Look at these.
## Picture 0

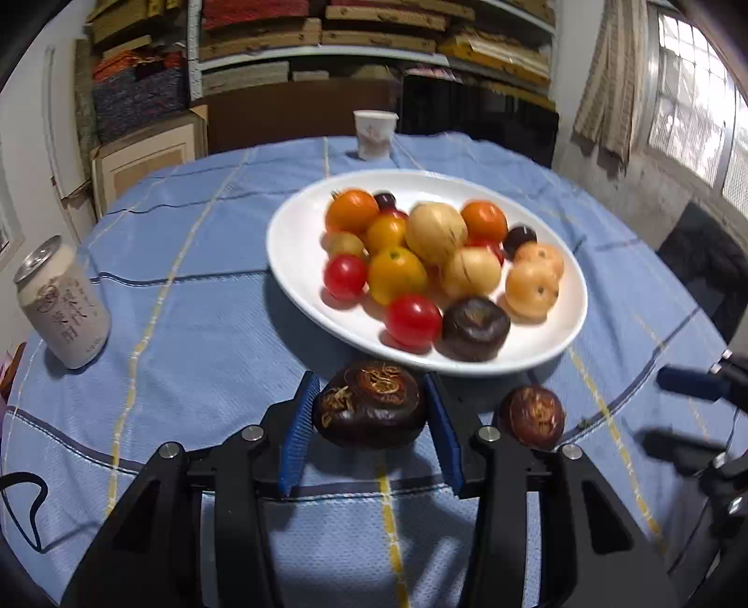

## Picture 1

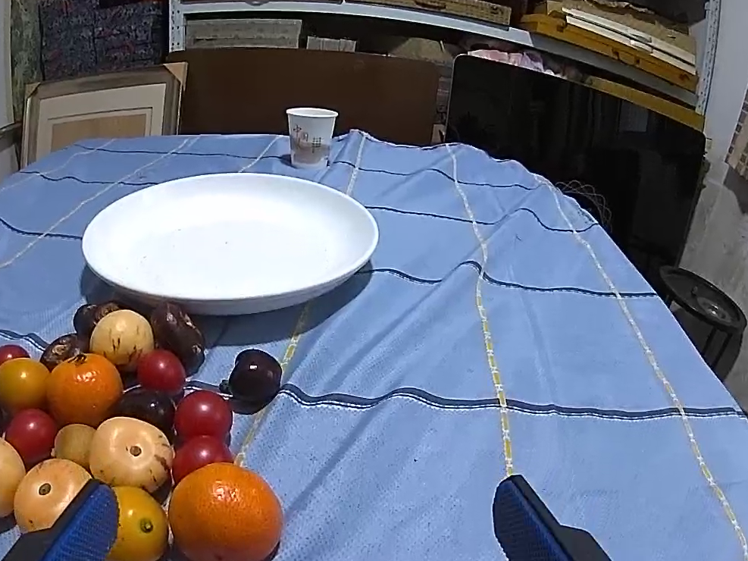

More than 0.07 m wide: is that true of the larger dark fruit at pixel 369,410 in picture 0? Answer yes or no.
no
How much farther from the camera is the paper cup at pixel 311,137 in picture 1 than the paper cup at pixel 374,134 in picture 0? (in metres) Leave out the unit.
0.204
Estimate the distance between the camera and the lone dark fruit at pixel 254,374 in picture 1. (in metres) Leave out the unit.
0.262
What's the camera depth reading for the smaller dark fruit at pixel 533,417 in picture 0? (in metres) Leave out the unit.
0.122
